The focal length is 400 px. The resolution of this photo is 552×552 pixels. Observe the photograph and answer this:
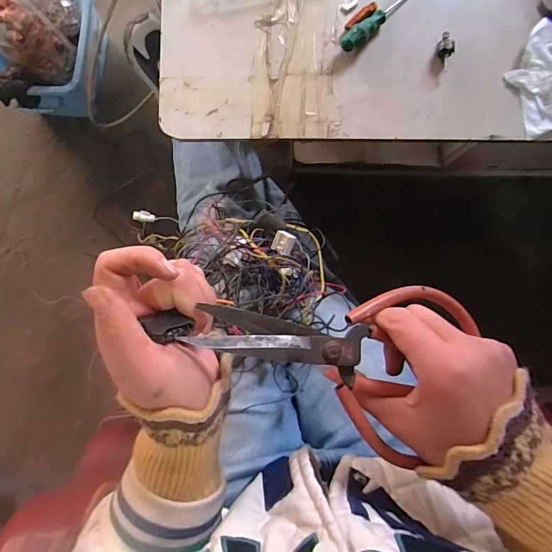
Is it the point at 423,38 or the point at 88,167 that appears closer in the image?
the point at 423,38

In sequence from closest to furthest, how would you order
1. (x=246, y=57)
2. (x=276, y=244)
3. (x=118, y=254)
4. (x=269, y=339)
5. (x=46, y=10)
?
(x=118, y=254) → (x=269, y=339) → (x=276, y=244) → (x=246, y=57) → (x=46, y=10)

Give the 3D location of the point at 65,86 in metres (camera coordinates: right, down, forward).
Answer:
(-0.400, -0.361, 0.720)

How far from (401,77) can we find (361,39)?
65 millimetres

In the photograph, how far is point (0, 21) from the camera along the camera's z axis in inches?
24.27

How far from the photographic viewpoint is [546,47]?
17.72 inches

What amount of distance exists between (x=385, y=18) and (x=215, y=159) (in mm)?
303

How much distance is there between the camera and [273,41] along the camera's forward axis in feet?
1.51

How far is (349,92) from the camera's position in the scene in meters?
0.46

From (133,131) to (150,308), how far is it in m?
0.75

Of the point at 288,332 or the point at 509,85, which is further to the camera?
the point at 509,85

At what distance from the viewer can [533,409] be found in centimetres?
24.9

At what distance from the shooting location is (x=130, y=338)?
0.21 metres

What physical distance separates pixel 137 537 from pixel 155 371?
120 millimetres

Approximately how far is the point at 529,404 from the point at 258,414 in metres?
0.30

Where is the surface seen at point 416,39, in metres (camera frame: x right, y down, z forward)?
(0.169, -0.285, 0.462)

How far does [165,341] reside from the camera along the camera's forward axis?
9.17 inches

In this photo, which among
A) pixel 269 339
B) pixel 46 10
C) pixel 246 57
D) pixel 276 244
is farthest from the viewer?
pixel 46 10

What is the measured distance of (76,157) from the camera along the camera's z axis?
87.2 cm

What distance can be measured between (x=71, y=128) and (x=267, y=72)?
2.003 ft

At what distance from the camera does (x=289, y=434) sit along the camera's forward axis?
479mm

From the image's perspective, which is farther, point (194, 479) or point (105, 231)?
point (105, 231)

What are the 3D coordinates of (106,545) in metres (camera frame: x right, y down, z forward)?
(-0.109, 0.172, 0.263)
